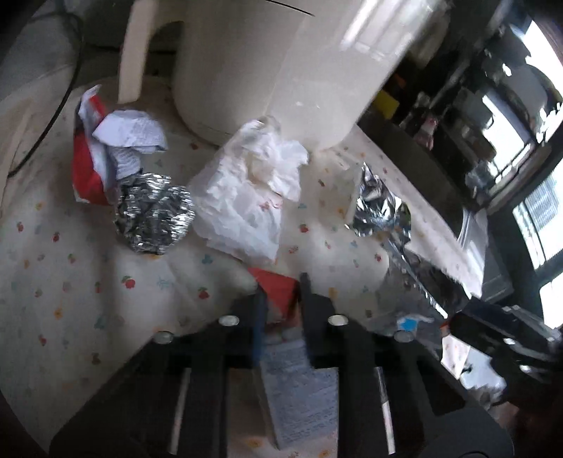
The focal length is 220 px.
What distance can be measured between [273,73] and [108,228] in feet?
0.493

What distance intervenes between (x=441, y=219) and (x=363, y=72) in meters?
0.253

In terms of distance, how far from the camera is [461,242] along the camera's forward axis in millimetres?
294

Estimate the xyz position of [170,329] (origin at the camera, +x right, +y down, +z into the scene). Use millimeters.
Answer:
(-61, 57, 98)

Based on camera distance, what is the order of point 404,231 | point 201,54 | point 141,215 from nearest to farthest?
point 141,215, point 201,54, point 404,231

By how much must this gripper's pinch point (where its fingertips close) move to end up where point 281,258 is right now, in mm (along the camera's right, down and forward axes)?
(1, -12, 18)

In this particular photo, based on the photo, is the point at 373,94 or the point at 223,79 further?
the point at 373,94

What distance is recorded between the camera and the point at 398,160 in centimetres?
52.3

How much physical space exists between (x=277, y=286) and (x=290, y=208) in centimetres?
7.7

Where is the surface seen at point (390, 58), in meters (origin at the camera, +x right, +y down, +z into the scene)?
(0.101, -0.154, 0.136)

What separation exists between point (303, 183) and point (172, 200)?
12.1cm

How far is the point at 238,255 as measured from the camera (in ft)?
0.445

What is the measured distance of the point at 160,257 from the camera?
0.116 meters

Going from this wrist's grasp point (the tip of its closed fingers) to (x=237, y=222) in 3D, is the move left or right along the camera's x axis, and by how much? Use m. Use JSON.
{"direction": "left", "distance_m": 0.027}

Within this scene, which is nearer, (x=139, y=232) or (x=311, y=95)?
(x=139, y=232)

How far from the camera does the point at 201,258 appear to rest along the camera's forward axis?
0.420 ft

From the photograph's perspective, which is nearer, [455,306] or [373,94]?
[455,306]

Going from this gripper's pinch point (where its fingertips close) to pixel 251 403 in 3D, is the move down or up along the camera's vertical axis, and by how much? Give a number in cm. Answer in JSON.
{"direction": "down", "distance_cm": 6.6}

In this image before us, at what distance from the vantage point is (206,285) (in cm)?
12.0

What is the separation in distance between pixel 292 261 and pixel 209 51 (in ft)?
0.539

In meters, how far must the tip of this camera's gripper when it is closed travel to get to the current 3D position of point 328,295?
0.041

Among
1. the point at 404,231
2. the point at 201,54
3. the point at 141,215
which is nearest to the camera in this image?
the point at 141,215

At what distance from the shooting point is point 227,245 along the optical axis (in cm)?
13.1

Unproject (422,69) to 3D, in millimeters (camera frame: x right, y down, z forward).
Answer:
(426, -472, 418)

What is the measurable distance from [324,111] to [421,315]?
0.177 meters

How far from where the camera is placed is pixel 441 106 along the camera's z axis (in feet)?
1.498

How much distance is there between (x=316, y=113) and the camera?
6.63 inches
